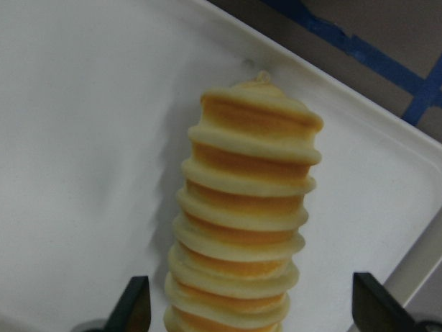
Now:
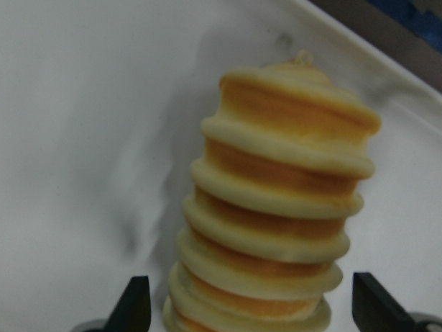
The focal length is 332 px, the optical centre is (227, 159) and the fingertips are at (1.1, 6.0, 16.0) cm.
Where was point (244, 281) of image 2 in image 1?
[229, 249]
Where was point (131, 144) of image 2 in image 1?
[130, 151]
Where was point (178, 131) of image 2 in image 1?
[168, 138]
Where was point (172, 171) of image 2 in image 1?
[166, 171]
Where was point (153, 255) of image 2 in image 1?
[152, 242]
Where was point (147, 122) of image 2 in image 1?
[143, 132]
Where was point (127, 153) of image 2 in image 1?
[127, 158]
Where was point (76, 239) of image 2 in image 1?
[86, 233]
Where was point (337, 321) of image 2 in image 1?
[303, 279]
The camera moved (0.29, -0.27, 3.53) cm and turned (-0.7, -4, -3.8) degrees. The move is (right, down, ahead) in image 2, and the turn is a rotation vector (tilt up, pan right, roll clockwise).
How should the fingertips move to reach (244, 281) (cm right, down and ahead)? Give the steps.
Match in image 1: (229, 249)
Lens distortion: small
With the camera's turn undone = (229, 249) rotated by (0.7, 4, 3.8) degrees = (246, 246)
Shift in y = 246 - 281 = -35 px
Pixels from centre = 246 - 159 = 87 px
Depth = (focal length * move down - pixels from centre * move ahead) / shift = (332 * (-0.27) - 87 * 3.53) / (-35) = (-89.64 - 307.11) / (-35) = -396.75 / (-35) = 11.3 cm
Right of the camera = (x - centre x) * depth / focal length = (244 - 227) * 11.3 / 332 = 0.6 cm
Down from the camera = (y - centre y) * depth / focal length = (281 - 159) * 11.3 / 332 = 4.2 cm
From the fingertips = (right, down, depth) - fingertips = (0.6, 4.2, 11.3) - (1.1, 6.0, 16.0) = (-0.5, -1.8, -4.7) cm
Between the fingers? no
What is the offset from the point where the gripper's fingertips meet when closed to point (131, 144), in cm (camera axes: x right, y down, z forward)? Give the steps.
Match in image 1: (130, 151)
Lens distortion: small
With the camera's turn undone = (130, 151) rotated by (0.7, 4, 3.8) degrees = (155, 142)
Shift in x = 155 - 131 = 24 px
Pixels from centre = 155 - 227 = -72 px
Depth = (focal length * move right - pixels from centre * move ahead) / shift = (332 * 0.29 - (-72) * 3.53) / 24 = (96.28 - (-254.16)) / 24 = 350.44 / 24 = 14.6 cm
Right of the camera = (x - centre x) * depth / focal length = (131 - 227) * 14.6 / 332 = -4.2 cm
Down from the camera = (y - centre y) * depth / focal length = (144 - 159) * 14.6 / 332 = -0.7 cm
From the fingertips = (right, down, depth) - fingertips = (-4.2, -0.7, 14.6) - (1.1, 6.0, 16.0) = (-5.3, -6.7, -1.4) cm
Between the fingers? no
